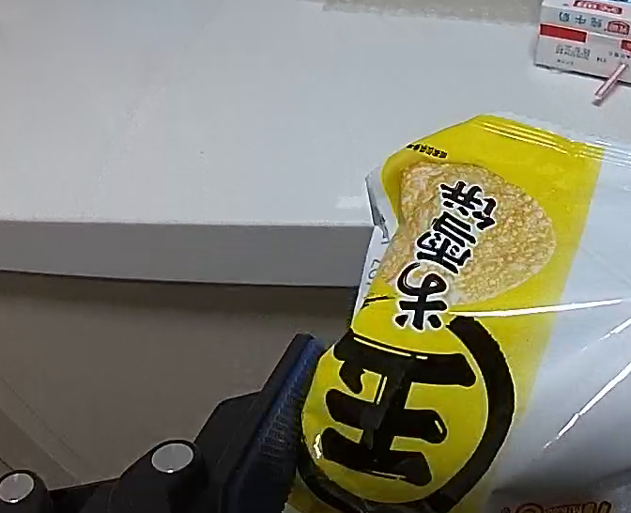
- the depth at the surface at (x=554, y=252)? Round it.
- 10 cm.
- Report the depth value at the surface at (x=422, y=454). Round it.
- 9 cm.
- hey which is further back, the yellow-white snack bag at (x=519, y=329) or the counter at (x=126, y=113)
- The counter.
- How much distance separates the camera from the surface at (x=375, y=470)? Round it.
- 9 cm.
